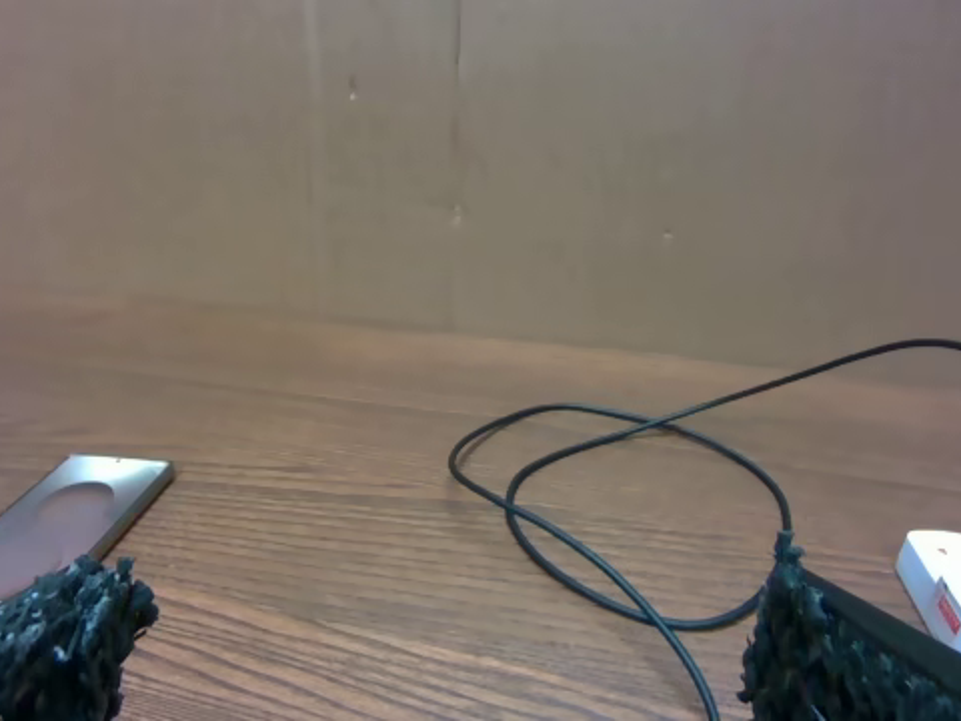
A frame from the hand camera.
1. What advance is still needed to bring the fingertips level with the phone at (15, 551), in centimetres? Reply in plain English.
About 20.5cm along the axis.
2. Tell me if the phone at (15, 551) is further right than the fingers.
no
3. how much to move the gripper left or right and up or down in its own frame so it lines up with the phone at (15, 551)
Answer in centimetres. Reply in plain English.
The gripper should go 24.1cm to the left and 17.4cm down.
